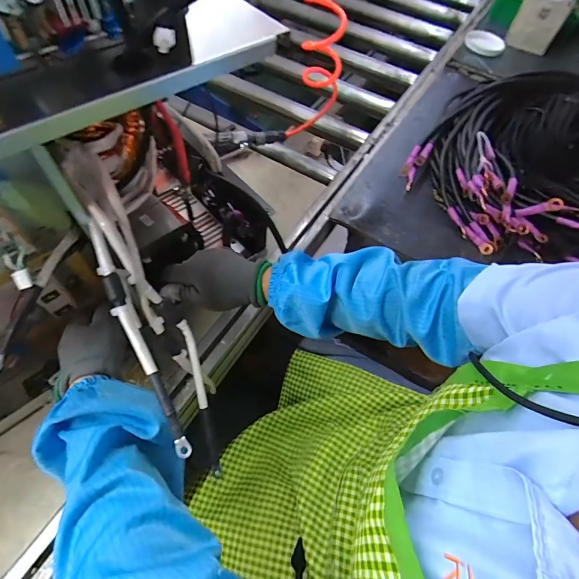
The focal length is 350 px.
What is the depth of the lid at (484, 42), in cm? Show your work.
Opposite edges: (464, 38), (505, 48)
Actual span ≈ 11.0 cm
Span in pixels = √((505 - 464)² + (48 - 38)²) = 42 px
Distance from the camera = focal length · actual span / span in pixels = 350 · 11.0 / 42 = 91.7 cm
